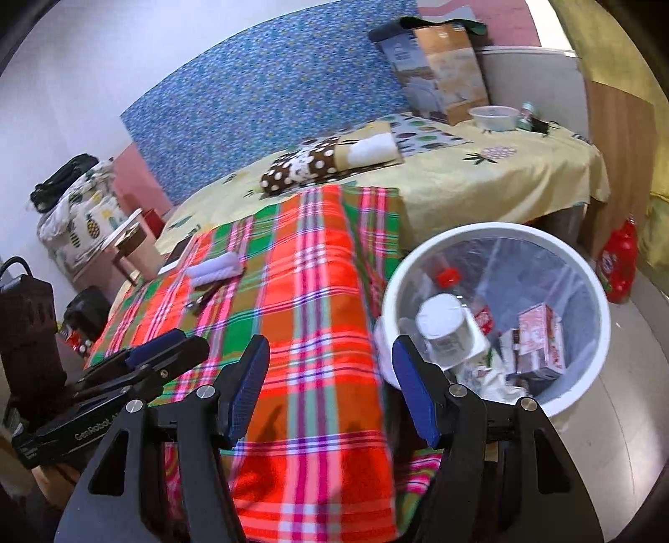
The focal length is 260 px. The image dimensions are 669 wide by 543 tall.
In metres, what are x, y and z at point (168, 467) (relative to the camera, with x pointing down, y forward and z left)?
(0.190, 0.169, 0.159)

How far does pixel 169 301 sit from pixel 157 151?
1.430 m

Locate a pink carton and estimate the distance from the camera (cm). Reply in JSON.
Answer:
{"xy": [539, 338], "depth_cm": 18.0}

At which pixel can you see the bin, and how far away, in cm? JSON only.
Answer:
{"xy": [493, 228], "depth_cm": 26.8}

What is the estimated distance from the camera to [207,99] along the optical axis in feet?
3.613

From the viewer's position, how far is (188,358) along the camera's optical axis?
147mm

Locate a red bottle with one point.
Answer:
[618, 263]

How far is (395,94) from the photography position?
1170 mm

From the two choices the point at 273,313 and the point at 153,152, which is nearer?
the point at 273,313

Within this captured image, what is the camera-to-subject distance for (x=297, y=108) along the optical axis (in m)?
1.213

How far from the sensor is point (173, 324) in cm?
35.6

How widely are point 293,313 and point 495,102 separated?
4.514 ft

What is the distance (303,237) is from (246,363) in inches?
11.84

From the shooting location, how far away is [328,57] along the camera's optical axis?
3.356 ft

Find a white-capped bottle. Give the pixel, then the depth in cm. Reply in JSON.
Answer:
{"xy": [443, 322], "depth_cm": 22.0}

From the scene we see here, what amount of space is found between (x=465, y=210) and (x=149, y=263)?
2.587 feet

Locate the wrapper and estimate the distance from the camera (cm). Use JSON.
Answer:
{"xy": [205, 298], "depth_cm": 36.4}

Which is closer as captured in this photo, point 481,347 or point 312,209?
point 481,347

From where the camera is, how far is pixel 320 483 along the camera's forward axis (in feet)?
0.459

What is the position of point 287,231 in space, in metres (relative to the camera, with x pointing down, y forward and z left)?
(-0.077, 0.419, 0.066)

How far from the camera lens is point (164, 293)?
444mm

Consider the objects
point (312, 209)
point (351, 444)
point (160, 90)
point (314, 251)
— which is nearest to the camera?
point (351, 444)
